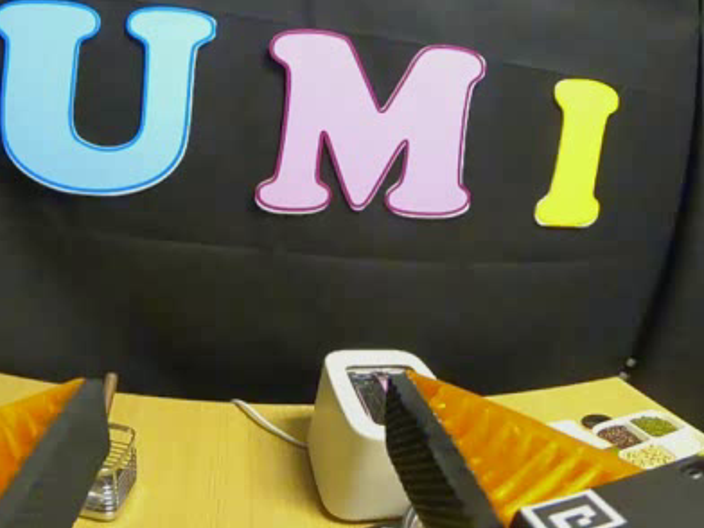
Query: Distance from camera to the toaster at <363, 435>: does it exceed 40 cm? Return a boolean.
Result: true
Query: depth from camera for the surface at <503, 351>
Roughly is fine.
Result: 112 cm
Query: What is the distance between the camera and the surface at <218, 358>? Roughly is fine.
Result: 95 cm
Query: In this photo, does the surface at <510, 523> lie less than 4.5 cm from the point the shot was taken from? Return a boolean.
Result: false
